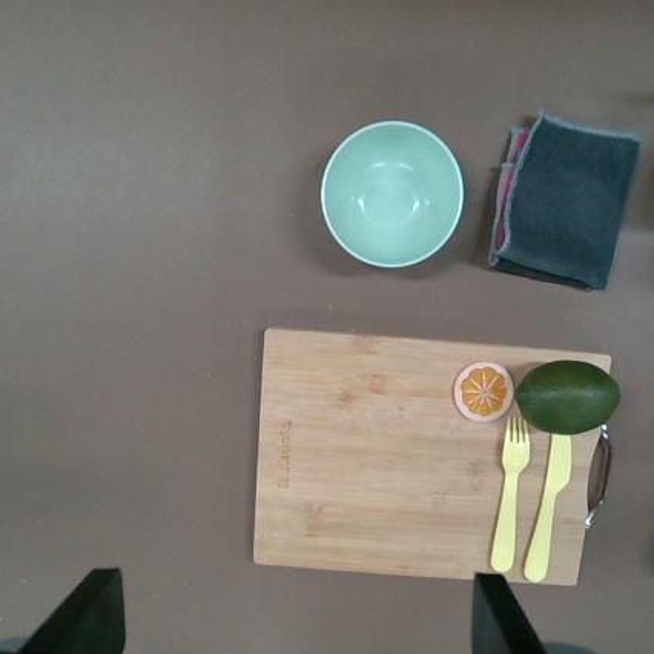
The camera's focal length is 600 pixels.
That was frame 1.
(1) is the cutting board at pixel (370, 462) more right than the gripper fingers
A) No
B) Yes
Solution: B
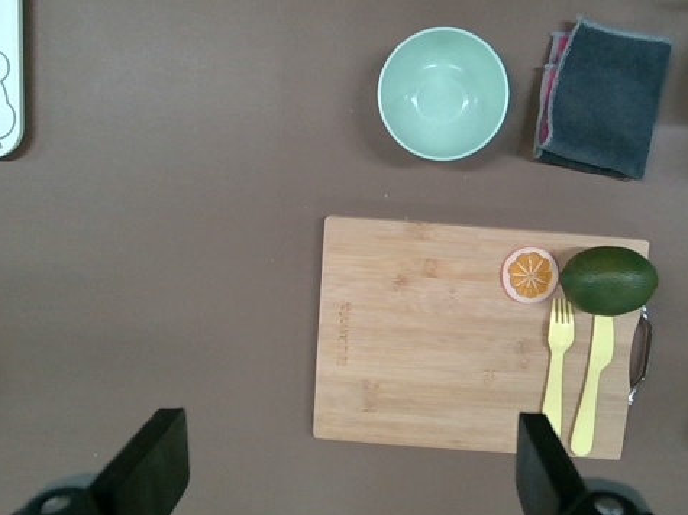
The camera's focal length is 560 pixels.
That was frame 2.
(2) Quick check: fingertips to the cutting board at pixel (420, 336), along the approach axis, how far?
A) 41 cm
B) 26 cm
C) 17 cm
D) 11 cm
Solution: A
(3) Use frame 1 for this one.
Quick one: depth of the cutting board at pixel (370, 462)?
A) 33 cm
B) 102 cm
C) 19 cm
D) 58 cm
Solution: D
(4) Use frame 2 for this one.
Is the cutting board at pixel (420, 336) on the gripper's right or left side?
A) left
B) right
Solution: B
